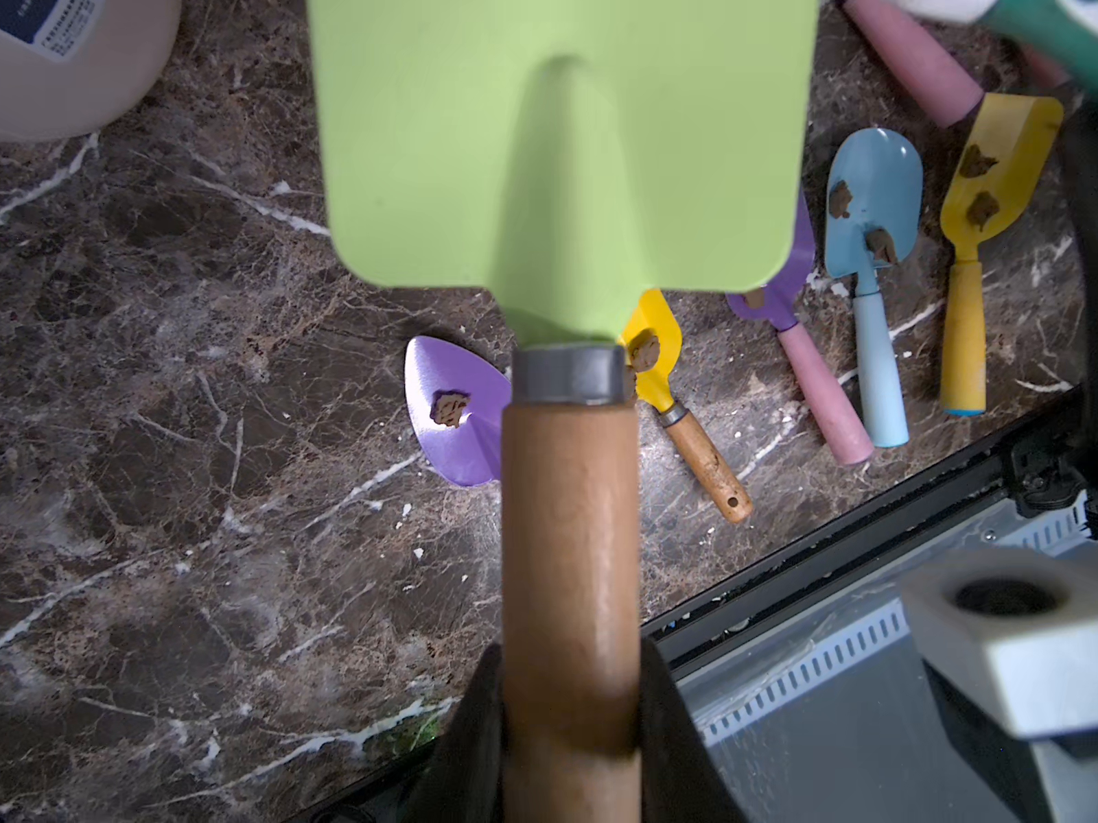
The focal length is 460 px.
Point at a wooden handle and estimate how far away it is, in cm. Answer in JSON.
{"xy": [569, 447], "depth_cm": 6.9}
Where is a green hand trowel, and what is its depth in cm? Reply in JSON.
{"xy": [560, 149], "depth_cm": 6.7}
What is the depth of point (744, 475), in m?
0.35
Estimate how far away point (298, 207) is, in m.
0.27
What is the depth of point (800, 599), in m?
0.38
